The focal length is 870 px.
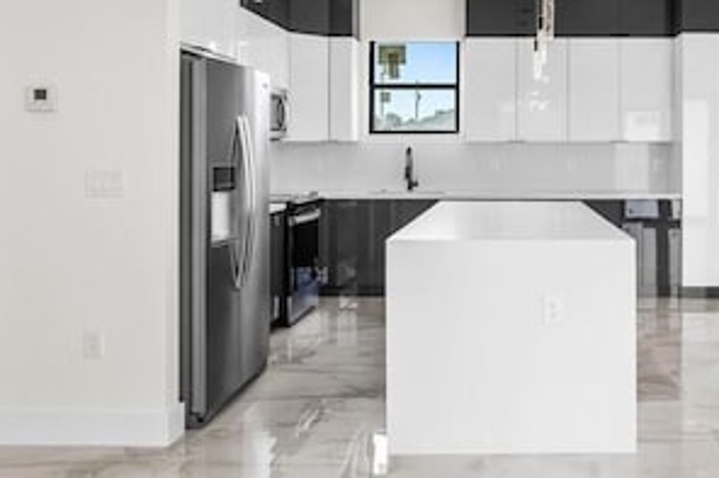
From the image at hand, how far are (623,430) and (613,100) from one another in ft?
13.7

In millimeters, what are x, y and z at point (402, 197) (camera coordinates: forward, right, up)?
(6817, 348, 327)

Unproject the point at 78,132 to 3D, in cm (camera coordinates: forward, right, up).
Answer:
(372, -110, 44)

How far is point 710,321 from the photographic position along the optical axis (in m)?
5.72

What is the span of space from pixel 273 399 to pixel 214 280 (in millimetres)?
697

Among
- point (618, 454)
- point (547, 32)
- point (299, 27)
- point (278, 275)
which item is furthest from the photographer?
point (299, 27)

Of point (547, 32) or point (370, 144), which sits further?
point (370, 144)

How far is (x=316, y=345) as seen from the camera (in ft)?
17.8

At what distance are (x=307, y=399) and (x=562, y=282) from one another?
1.56 m

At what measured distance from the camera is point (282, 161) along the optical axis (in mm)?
7610

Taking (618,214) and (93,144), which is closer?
(93,144)

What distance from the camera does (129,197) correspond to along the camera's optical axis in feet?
12.2

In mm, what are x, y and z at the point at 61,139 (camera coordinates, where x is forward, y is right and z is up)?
(3742, -1173, 414)

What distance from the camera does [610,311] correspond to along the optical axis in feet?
10.6

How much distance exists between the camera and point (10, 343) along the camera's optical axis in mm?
3849

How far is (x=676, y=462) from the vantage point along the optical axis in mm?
3178

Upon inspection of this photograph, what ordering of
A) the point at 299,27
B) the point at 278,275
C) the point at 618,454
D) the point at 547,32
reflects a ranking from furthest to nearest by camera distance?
the point at 299,27, the point at 278,275, the point at 547,32, the point at 618,454

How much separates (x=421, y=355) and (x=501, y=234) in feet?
1.90

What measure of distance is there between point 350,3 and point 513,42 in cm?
138

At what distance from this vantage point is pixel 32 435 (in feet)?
12.6

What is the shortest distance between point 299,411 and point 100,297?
1.01m

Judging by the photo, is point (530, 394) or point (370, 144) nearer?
point (530, 394)

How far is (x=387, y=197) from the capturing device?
6841 mm
